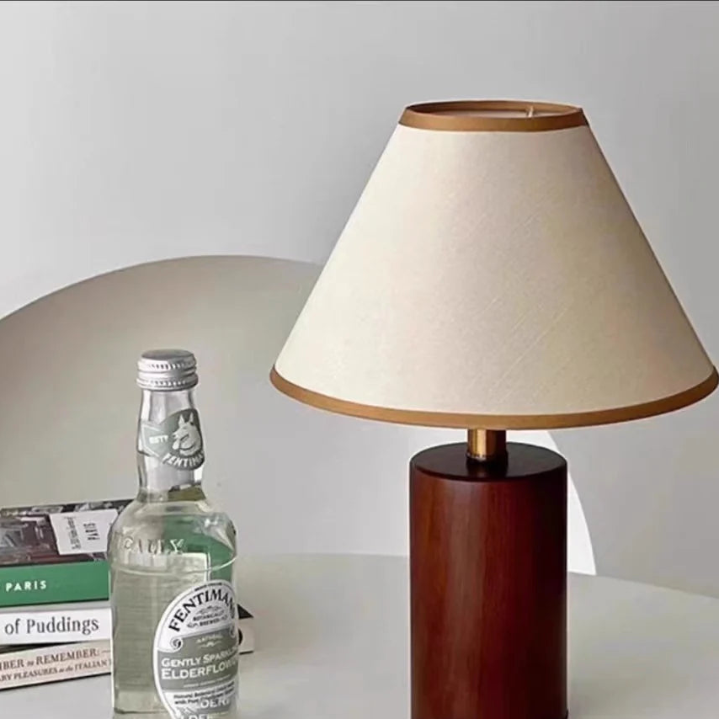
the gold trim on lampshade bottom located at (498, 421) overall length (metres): 0.2
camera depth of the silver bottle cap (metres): 1.3
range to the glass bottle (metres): 1.3
